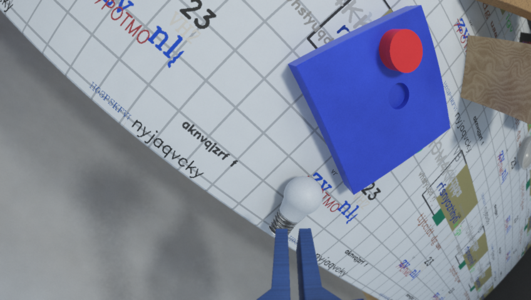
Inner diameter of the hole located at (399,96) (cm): 1.9
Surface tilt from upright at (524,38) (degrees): 0
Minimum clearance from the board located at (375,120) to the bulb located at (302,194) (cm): 1.9
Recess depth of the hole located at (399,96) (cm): 0.5
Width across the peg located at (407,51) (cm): 2.8
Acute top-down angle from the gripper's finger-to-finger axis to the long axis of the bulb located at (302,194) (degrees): 58
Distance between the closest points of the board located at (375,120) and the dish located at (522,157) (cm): 20.4
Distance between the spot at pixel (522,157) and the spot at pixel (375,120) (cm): 28.8
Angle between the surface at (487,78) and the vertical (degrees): 0
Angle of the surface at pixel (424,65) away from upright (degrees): 90
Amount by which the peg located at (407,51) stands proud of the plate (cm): 1.2
